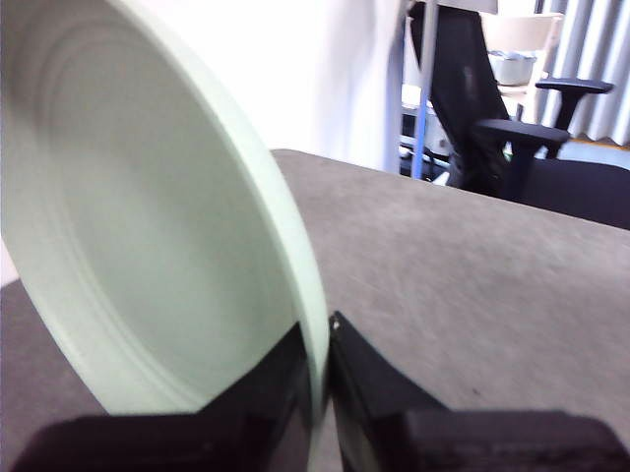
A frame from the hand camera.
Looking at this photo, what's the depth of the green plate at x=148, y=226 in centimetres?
Approx. 16.4 cm.
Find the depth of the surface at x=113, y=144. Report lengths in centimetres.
Approx. 15.4 cm.
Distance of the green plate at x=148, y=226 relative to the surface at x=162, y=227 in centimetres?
Approx. 0.8 cm.
